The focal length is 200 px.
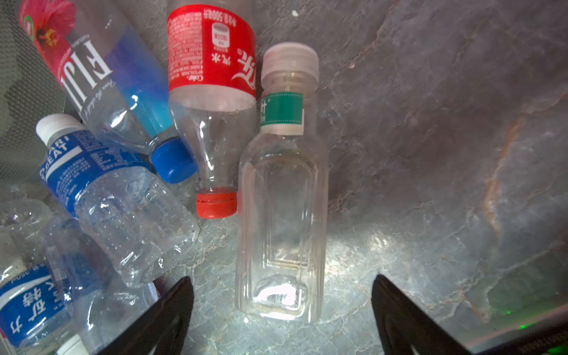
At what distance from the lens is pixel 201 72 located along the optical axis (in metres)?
0.123

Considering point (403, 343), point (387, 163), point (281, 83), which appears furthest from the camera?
point (387, 163)

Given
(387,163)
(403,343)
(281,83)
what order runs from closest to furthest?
(403,343) < (281,83) < (387,163)

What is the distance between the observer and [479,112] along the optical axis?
14.3cm

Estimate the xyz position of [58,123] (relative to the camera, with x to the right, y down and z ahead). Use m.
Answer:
(-0.195, -0.041, 0.174)

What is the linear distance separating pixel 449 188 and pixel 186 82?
19.8 cm

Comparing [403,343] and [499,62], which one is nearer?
[403,343]

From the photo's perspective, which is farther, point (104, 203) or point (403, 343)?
point (104, 203)

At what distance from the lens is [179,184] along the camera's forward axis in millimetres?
199

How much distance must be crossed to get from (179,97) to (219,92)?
0.085ft

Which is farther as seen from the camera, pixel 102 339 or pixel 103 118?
pixel 102 339

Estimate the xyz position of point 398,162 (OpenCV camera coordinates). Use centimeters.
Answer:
(9.2, -0.9, 15.6)

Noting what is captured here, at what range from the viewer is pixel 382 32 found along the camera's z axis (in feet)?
0.510

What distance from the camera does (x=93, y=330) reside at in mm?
162

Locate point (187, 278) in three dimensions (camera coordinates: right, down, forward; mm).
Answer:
(-43, 44, 91)

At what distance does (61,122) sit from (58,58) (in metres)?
0.061

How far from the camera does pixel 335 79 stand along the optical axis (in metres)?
0.164

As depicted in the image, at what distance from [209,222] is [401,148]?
0.588 ft

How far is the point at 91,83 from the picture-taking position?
13.5 centimetres

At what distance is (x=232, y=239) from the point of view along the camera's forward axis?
18.8cm

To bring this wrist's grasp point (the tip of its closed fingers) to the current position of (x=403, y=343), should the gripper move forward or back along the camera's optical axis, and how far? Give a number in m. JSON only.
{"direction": "back", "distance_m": 0.017}

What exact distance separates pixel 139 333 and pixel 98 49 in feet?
0.553

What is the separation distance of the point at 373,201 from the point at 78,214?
22.8 centimetres

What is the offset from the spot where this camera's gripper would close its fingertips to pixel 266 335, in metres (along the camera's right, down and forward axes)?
(-0.014, 0.088, 0.089)

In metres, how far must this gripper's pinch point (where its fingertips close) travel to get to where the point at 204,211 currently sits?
0.078

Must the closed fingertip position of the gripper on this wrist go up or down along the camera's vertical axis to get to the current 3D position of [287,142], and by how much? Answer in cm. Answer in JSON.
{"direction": "up", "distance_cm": 7.0}

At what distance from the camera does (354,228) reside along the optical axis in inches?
6.47
